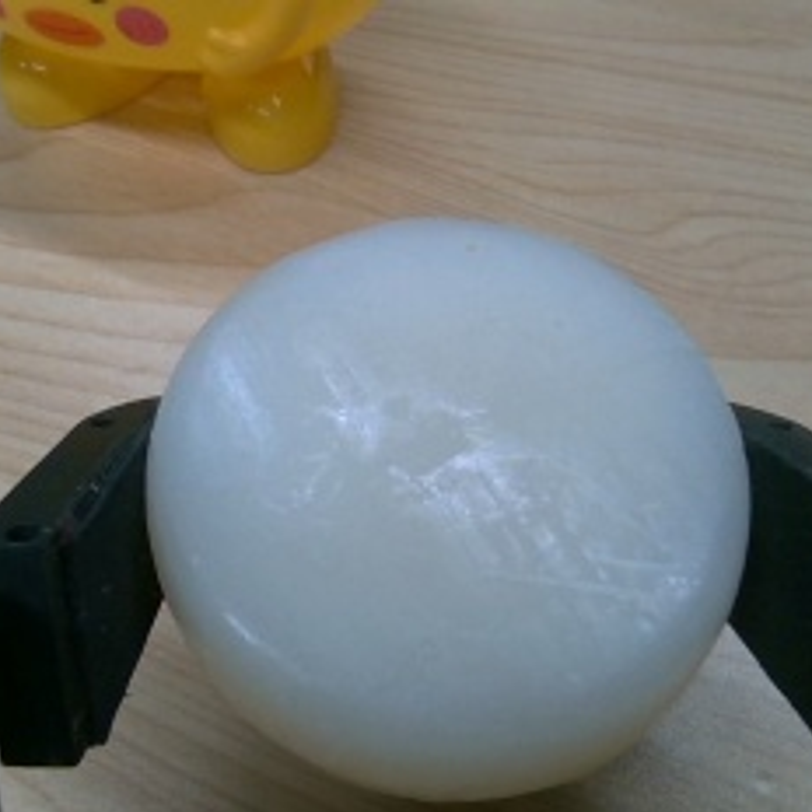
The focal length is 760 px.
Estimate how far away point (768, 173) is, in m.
0.17
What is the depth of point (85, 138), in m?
0.19
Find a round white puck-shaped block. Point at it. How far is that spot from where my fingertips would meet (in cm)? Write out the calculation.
Where the fingertips would meet: at (426, 464), depth ≈ 11.2 cm
Round white puck-shaped block: at (446, 474), depth ≈ 7.1 cm
Ahead = object depth − fingertip depth = 7.1 − 11.2 = -4.1 cm
Right of the fingertips ≈ -0.1 cm
Down from the fingertips ≈ -0.1 cm
Total distance = √(ahead² + right² + down²) = √((-4.1)² + (-0.1)² + (-0.1)²) = 4.1 cm
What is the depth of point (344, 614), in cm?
6.8
